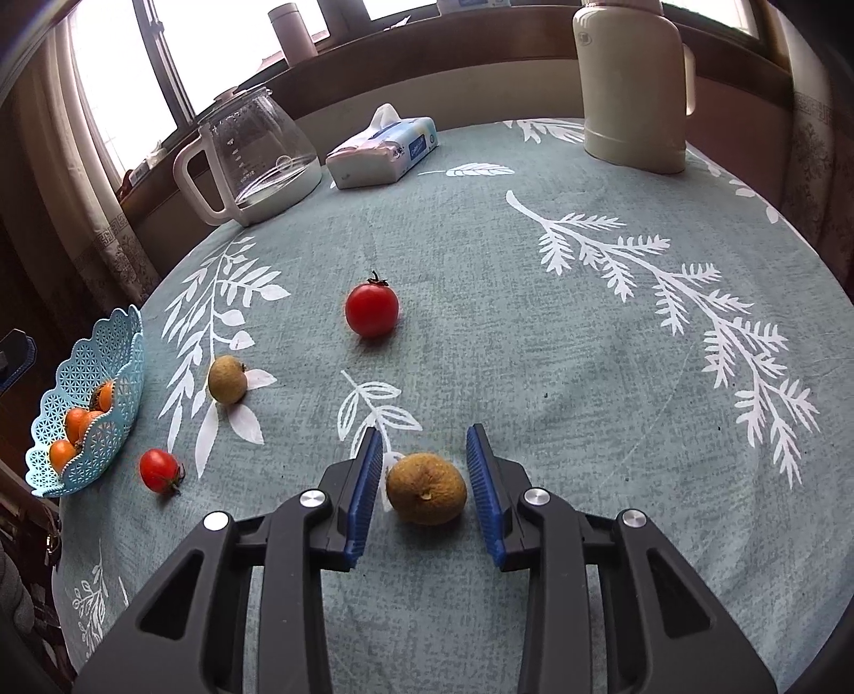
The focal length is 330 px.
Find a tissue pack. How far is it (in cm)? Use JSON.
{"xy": [378, 155], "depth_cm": 30.7}
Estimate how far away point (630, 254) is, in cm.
16.7
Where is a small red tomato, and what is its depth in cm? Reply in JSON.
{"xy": [372, 305], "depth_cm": 16.7}
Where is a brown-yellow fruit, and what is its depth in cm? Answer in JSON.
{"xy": [425, 488], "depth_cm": 10.4}
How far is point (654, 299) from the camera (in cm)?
14.2
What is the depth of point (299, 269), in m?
0.252
